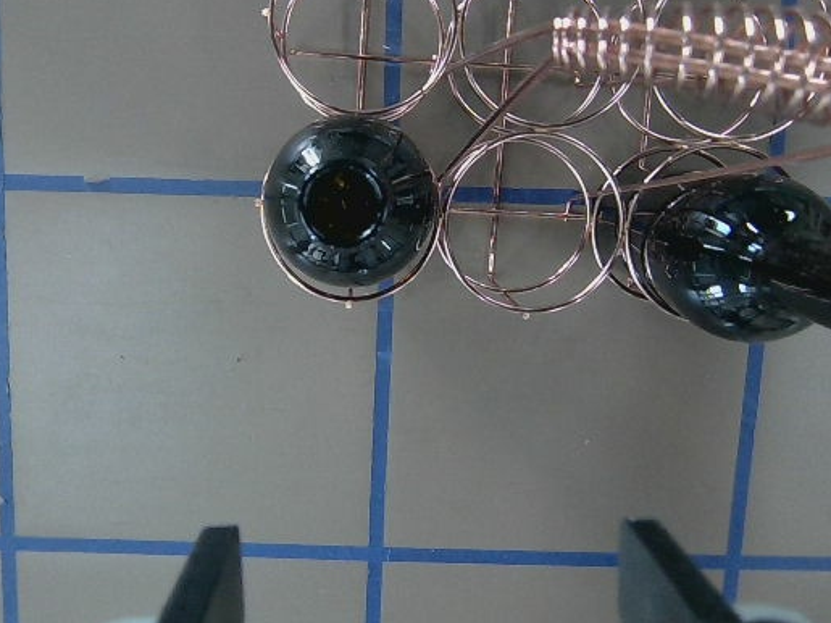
the bottle at pixel (746, 254) offset left or right:
Right 133 millimeters
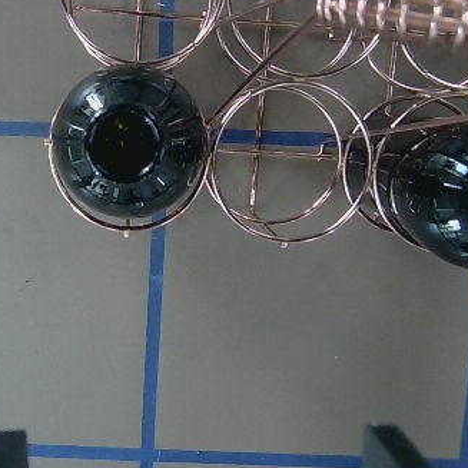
the bottle at pixel (129, 132) offset left or right:
Left 16 millimeters
